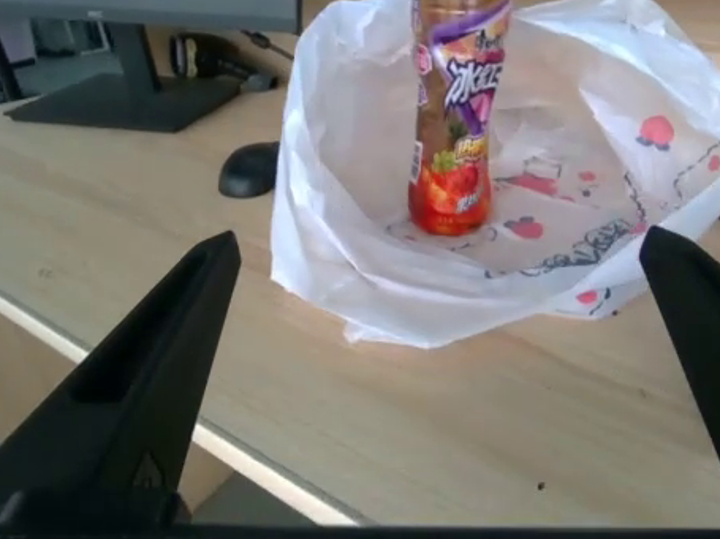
Range to the shopping bag at pixel 329,188? Measure in inches. No need to be exact.
13 inches
Are the camera and the spot at pixel 415,449 less than 20 inches apart? Write 1 for yes and 0 for no.
1
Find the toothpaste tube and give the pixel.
No toothpaste tube in view, so I can't say.
